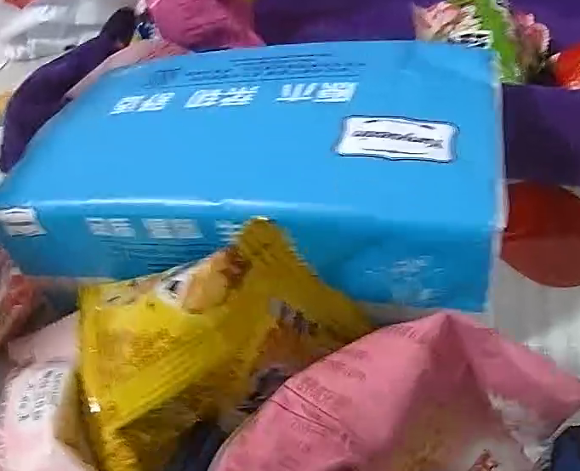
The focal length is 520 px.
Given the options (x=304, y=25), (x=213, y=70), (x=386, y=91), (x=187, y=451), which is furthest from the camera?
(x=304, y=25)

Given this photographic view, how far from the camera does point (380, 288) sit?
121 mm

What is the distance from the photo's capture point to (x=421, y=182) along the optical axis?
109mm

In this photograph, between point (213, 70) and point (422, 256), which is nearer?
point (422, 256)

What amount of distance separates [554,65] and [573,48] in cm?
1.2

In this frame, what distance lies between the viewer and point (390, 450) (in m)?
0.079

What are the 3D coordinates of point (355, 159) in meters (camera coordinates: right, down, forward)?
(0.015, -0.017, 0.117)

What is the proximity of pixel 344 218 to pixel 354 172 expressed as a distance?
0.47 inches

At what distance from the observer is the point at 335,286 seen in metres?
0.125

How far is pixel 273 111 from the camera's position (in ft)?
0.446

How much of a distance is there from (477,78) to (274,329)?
89 millimetres

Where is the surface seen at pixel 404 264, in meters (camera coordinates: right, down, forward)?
(0.025, 0.006, 0.113)

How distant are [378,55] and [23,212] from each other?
114mm

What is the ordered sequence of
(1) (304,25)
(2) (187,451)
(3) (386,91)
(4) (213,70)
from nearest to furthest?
(2) (187,451)
(3) (386,91)
(4) (213,70)
(1) (304,25)

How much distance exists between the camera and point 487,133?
0.384ft

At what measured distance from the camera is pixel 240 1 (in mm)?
292

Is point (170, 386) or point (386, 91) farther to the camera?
point (386, 91)

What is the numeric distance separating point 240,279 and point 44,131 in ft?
0.375

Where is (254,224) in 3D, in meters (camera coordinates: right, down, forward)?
(-0.006, -0.002, 0.096)

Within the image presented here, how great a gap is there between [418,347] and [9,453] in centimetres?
12.1

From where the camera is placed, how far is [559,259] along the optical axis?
0.510ft

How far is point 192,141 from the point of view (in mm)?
136
